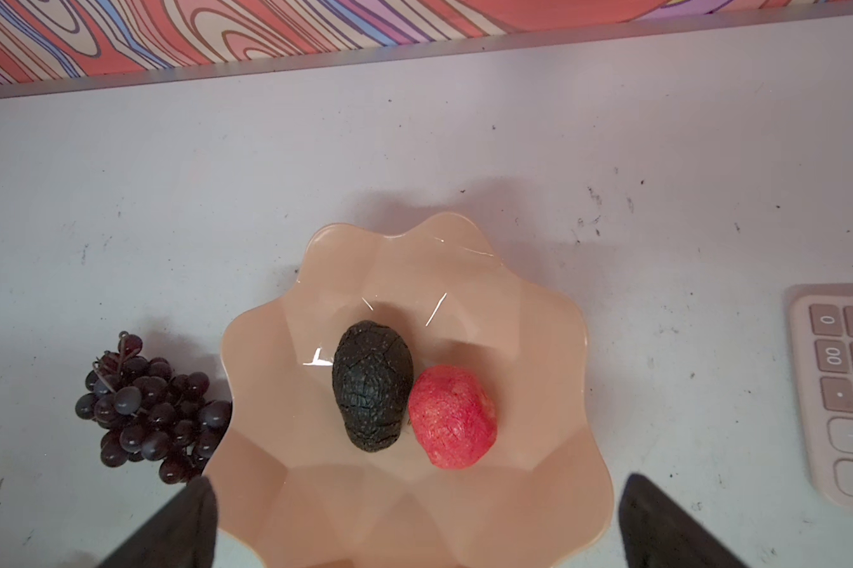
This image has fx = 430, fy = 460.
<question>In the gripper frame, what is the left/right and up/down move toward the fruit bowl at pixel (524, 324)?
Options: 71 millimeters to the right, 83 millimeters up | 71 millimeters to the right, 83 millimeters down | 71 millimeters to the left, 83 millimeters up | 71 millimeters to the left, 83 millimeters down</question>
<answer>71 millimeters to the right, 83 millimeters down</answer>
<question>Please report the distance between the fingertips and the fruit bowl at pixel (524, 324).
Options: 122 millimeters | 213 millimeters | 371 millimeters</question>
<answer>213 millimeters</answer>
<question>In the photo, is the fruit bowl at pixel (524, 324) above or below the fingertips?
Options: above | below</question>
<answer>above</answer>
